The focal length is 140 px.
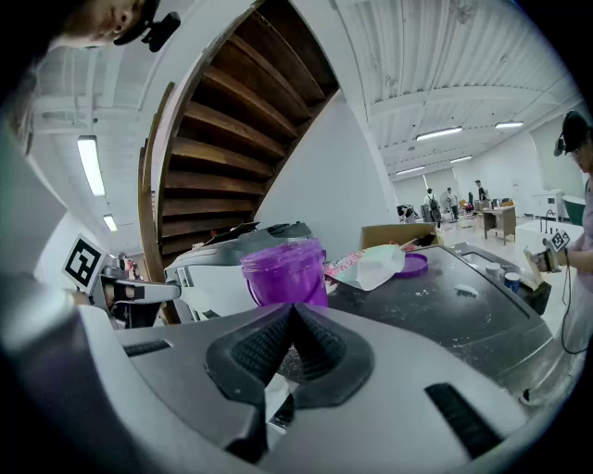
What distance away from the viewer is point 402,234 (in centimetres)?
86.6

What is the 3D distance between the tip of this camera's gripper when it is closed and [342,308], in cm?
23.8

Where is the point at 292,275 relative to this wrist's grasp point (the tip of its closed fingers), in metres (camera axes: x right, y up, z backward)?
(0.001, -0.011, -0.107)

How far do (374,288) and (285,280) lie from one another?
0.254 m

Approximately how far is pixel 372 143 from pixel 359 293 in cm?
185.6

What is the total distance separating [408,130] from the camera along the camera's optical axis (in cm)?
224.3

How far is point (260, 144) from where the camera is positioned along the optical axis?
1.234 meters

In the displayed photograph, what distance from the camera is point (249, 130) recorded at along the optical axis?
3.583ft

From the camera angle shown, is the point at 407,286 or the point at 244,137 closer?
the point at 407,286

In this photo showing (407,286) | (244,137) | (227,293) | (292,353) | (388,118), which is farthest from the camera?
(388,118)

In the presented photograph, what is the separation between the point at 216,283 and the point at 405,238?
1.179m

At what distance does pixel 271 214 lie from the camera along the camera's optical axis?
6.103ft

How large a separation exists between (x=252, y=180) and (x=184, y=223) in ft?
3.134

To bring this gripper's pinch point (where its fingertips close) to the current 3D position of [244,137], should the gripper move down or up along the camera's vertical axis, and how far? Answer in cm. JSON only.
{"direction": "up", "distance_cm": 90.8}

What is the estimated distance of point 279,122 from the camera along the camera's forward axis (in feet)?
3.839

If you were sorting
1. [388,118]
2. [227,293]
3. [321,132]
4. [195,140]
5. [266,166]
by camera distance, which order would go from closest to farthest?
[227,293]
[195,140]
[321,132]
[266,166]
[388,118]

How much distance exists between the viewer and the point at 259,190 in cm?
179.0

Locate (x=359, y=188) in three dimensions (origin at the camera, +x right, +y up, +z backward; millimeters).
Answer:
(662, 480, -1346)

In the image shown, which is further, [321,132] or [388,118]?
[388,118]

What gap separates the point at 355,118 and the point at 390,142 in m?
2.497

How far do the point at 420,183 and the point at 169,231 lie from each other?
6.502 meters

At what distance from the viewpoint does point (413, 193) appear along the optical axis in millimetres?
3984

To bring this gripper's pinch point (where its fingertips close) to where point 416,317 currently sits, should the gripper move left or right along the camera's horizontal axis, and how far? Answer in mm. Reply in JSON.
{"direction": "right", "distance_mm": 218}

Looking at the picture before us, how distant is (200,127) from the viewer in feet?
2.467

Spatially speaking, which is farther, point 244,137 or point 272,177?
point 272,177

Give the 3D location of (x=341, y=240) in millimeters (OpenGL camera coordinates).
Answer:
(498, -66, -1504)

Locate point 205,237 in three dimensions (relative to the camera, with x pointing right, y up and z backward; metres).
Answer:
(-1.183, -0.041, -1.629)
